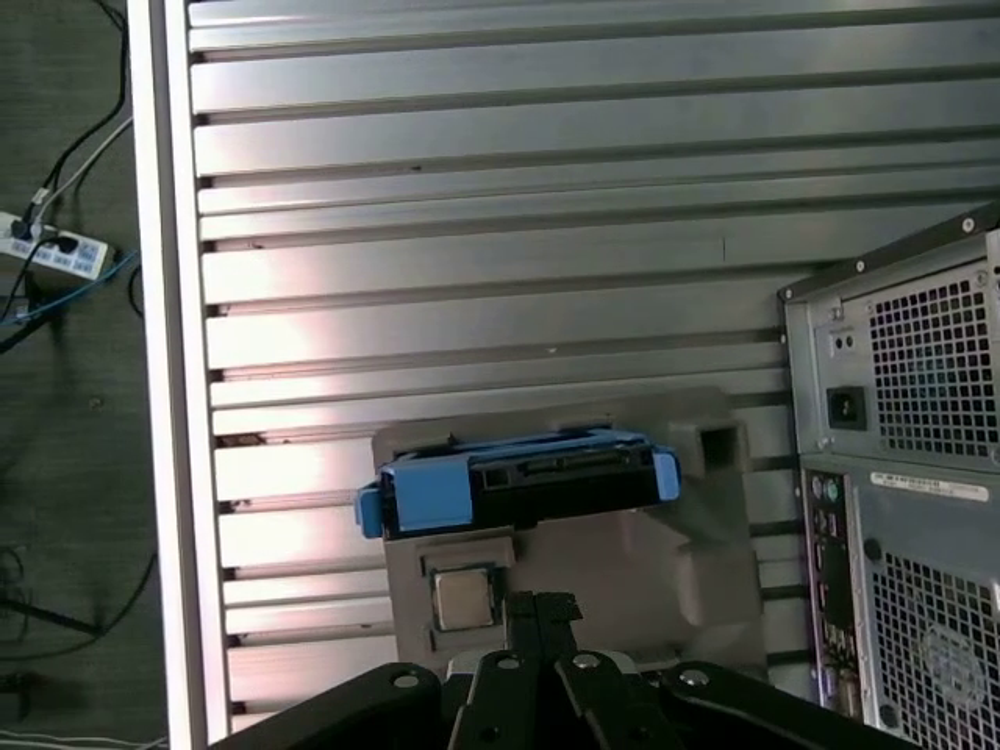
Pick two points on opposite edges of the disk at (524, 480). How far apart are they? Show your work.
Physical span ≈ 11.0 cm
Edge pixels: (357, 501), (678, 462)
Span in pixels = sqrt((678 - 357)^2 + (501 - 462)^2) = 323 px
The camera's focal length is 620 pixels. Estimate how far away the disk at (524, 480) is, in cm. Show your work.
Depth = focal length * physical span / span in pixels = 620 * 11.0 / 323 = 21.1 cm
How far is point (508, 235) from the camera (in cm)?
38.5
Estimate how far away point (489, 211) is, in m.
0.386
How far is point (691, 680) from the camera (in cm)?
10.8
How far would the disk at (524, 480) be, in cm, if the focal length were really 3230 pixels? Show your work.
Depth = focal length * physical span / span in pixels = 3230 * 11.0 / 323 = 110.0 cm
